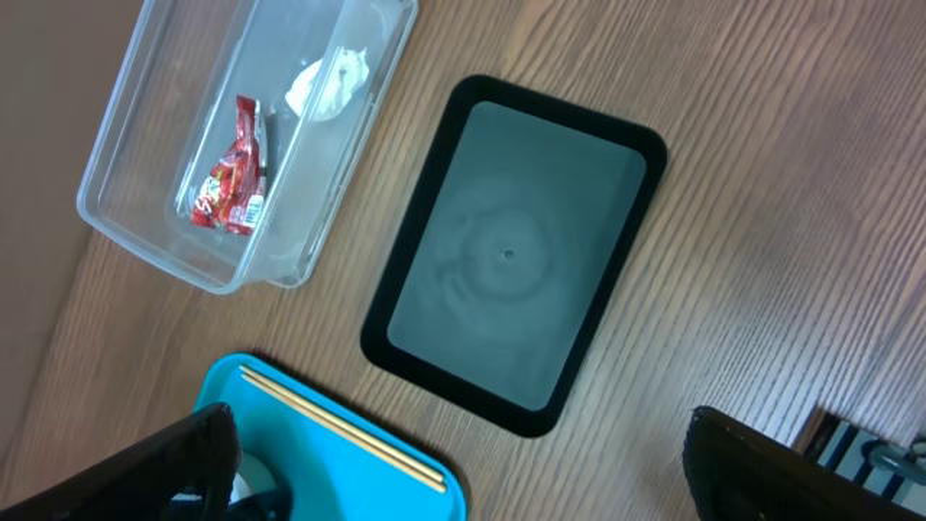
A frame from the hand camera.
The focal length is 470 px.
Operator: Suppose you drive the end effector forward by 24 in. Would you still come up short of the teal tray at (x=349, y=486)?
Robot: no
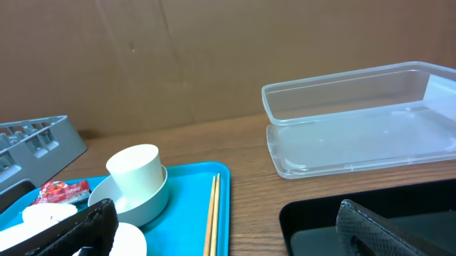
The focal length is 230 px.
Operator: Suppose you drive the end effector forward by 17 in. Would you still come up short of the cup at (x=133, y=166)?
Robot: no
